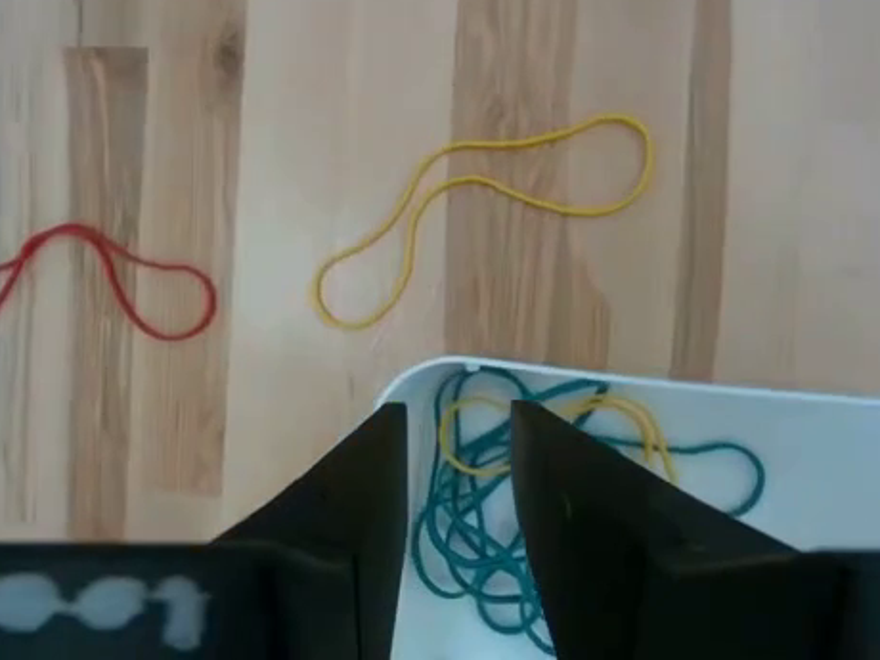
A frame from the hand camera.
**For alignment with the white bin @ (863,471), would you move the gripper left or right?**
right

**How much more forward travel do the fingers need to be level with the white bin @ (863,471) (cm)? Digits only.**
9.8

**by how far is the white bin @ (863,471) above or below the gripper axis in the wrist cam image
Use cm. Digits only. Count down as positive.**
7.4

